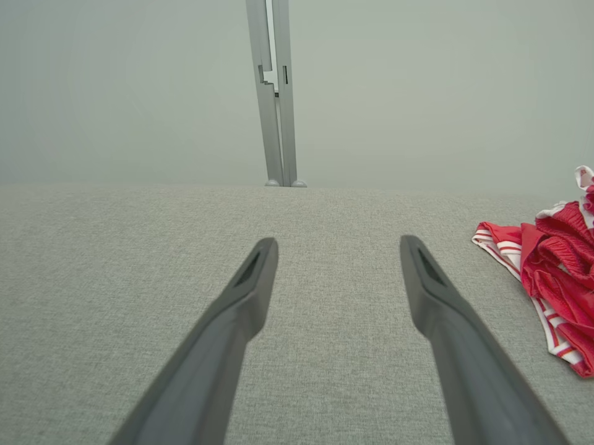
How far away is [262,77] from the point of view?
0.66 m

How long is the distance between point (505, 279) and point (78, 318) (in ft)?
1.24

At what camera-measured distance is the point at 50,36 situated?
0.69 meters

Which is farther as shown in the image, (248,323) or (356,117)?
(356,117)

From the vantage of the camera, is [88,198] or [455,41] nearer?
[88,198]

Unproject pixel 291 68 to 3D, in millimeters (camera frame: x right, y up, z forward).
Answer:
(-12, 322, 640)

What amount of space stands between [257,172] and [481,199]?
521 millimetres

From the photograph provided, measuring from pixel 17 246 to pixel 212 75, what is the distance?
0.48 metres

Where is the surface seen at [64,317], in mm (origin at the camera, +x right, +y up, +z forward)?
(-192, -79, 267)

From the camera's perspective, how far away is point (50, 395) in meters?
0.21

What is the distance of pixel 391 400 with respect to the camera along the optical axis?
0.19 m

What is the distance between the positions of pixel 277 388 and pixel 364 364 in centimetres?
6.2

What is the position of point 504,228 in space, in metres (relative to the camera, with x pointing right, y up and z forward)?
(0.230, -0.007, 0.318)

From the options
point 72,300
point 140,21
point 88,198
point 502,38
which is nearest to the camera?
point 72,300

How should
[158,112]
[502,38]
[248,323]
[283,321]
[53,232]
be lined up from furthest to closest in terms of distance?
[158,112], [502,38], [53,232], [283,321], [248,323]

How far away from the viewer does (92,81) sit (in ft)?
2.39

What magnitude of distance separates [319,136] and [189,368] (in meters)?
0.69

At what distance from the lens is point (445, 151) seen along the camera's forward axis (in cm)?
67.3

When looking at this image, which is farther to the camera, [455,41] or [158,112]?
[158,112]

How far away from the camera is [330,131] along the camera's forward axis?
0.70m

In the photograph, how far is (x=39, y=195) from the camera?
1.584ft

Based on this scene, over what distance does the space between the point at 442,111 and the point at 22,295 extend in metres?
0.72

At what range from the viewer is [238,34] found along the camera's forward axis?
2.040 feet
